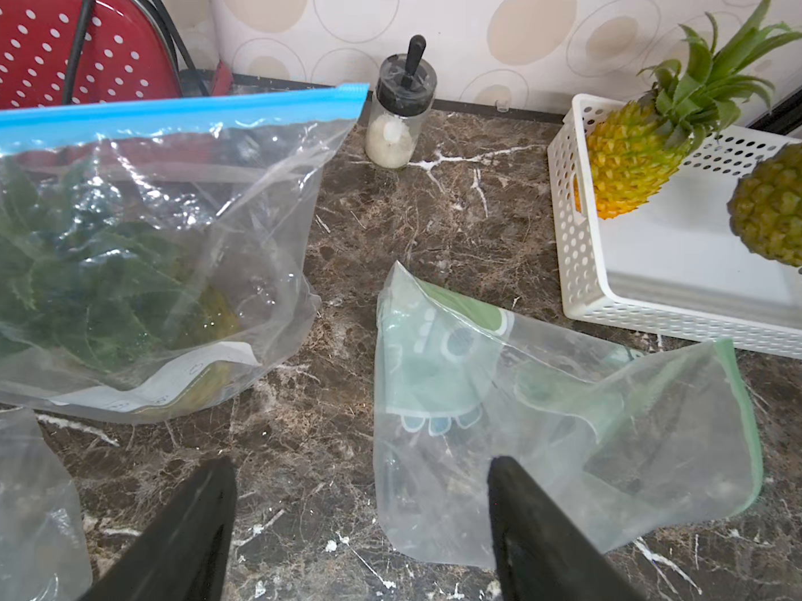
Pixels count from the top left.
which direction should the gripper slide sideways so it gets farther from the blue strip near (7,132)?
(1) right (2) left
1
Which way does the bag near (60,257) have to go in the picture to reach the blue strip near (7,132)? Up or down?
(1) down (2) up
2
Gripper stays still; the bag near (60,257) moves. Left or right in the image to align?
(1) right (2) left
1
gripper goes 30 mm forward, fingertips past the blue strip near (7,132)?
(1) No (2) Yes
1
